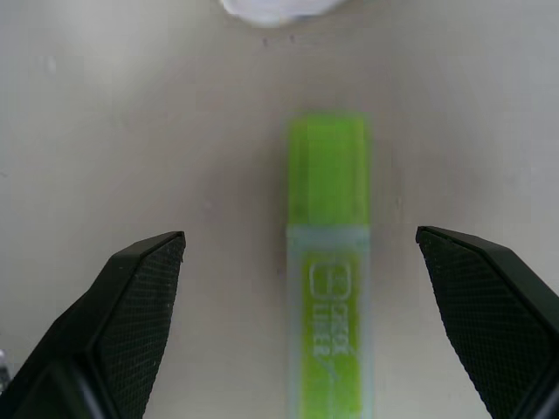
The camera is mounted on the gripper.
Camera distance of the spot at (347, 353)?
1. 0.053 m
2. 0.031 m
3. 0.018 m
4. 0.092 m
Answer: 4
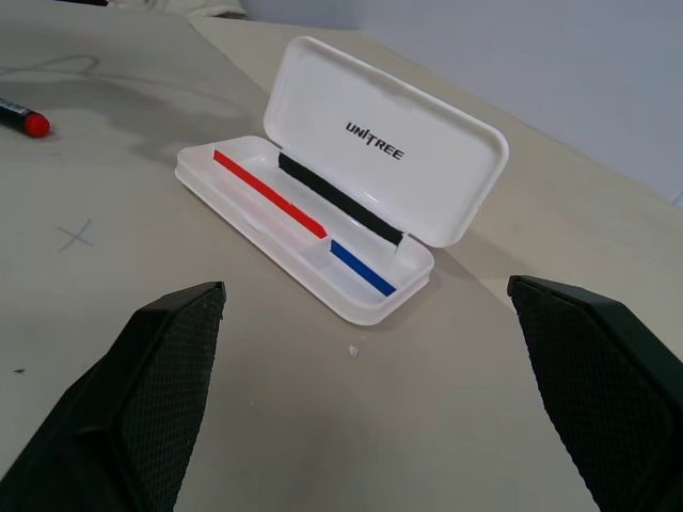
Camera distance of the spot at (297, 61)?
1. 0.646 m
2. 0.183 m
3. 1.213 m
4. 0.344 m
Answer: 4
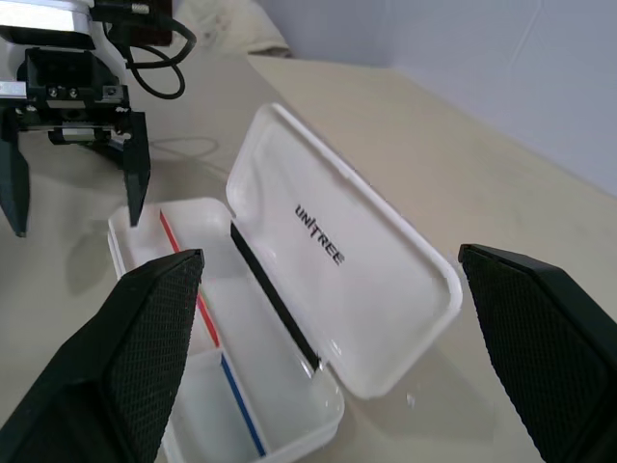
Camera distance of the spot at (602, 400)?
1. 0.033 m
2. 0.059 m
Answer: 2
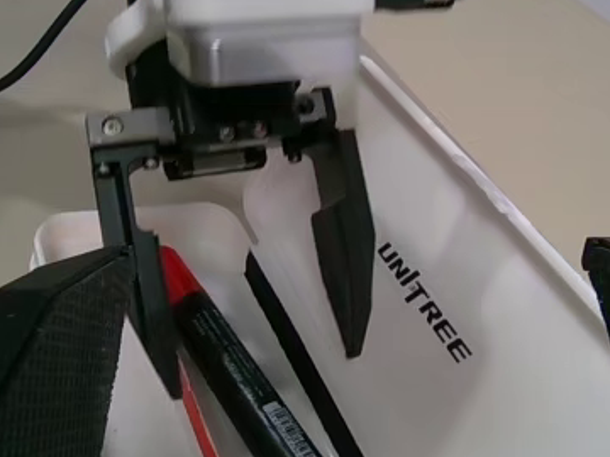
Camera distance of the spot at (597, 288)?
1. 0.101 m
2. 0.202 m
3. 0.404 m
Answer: 1
